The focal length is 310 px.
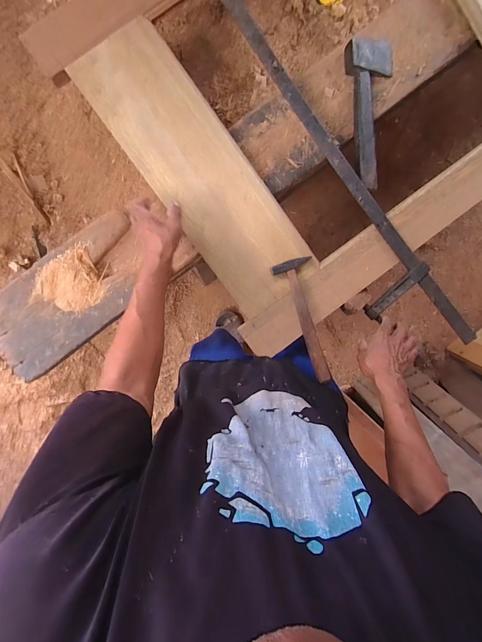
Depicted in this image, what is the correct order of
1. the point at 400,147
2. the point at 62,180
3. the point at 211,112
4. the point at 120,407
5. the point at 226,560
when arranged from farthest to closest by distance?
the point at 400,147 → the point at 62,180 → the point at 211,112 → the point at 120,407 → the point at 226,560

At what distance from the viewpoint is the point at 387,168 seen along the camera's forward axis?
1359 millimetres

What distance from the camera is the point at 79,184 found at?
1027 mm

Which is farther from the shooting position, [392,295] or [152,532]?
[392,295]

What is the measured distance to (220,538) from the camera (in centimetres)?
22.6

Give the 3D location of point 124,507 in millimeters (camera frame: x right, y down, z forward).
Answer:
(-82, 133, 233)

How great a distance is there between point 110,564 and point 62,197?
3.792ft

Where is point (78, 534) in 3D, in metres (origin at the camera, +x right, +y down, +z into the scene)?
(-0.101, 0.134, 0.207)

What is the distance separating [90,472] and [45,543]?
71 millimetres

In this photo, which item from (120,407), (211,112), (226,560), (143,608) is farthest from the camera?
(211,112)

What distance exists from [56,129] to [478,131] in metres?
1.480

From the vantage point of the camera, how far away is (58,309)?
25.95 inches

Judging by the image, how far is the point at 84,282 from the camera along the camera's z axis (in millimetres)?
653

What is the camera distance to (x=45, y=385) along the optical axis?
1.310 m

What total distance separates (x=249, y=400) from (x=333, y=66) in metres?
0.739

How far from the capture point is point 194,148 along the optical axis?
0.626 meters

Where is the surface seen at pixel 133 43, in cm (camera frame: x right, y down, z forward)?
(-21.5, -56.4, 60.4)

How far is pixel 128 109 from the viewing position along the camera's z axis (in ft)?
1.996

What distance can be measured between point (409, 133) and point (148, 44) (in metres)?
1.158

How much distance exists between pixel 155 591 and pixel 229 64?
3.388 feet

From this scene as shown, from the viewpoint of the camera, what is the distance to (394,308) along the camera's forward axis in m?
1.372

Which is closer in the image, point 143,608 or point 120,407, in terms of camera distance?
point 143,608
